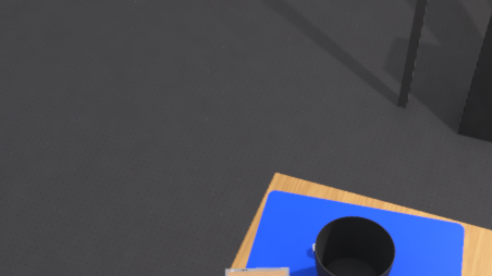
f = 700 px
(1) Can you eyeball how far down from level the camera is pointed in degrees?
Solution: 46
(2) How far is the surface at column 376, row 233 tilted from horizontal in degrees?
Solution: 86
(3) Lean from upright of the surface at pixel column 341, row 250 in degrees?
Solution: 13
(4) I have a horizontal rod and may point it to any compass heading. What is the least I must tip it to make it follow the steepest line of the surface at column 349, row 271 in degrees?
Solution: 0
